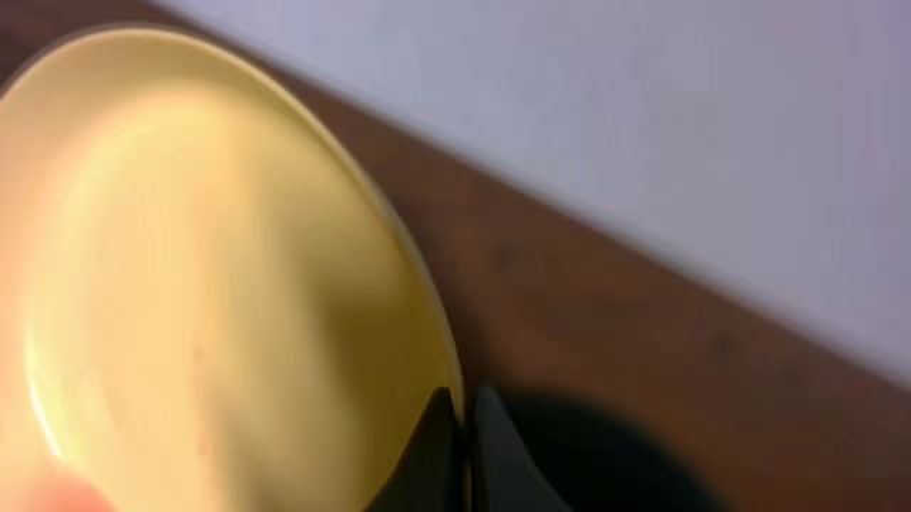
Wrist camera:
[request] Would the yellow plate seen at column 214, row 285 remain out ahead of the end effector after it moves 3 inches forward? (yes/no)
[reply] No.
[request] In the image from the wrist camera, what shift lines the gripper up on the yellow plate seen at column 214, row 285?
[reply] 2.5 inches left; 0.5 inches up.
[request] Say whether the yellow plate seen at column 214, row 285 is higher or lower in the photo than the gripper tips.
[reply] Higher.
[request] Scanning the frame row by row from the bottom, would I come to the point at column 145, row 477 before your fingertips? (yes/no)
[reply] Yes.
